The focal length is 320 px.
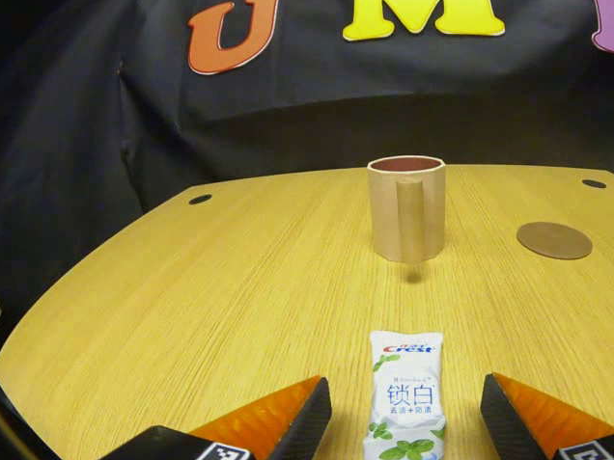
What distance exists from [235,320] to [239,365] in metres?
0.06

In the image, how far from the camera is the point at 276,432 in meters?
0.10

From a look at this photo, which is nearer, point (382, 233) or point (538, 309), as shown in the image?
point (538, 309)

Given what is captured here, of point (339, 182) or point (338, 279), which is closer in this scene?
point (338, 279)

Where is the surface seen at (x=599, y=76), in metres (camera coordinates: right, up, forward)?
(0.556, 0.416, 0.354)

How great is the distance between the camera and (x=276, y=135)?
2.209 feet

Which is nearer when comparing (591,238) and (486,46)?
(591,238)

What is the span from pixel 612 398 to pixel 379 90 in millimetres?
649

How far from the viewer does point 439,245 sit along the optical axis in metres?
0.28

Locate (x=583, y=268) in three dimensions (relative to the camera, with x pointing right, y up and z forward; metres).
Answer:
(0.259, -0.037, 0.205)

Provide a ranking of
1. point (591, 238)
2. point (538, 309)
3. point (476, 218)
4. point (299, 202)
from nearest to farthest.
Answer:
1. point (538, 309)
2. point (591, 238)
3. point (476, 218)
4. point (299, 202)

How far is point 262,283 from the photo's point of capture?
30.7 centimetres

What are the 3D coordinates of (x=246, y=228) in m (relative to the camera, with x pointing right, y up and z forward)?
(-0.090, 0.005, 0.454)

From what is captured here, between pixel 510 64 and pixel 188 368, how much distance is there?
0.73 m

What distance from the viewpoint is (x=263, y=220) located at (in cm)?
47.0

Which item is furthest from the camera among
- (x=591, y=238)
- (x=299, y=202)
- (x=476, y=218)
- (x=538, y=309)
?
(x=299, y=202)

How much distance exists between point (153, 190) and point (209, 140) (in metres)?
0.27

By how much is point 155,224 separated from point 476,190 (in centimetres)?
60.3

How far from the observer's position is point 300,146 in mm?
668

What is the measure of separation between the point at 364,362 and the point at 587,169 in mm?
684

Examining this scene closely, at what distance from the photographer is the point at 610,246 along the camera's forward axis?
0.22 metres

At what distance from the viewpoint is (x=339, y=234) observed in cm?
37.1

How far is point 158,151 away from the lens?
30.90 inches
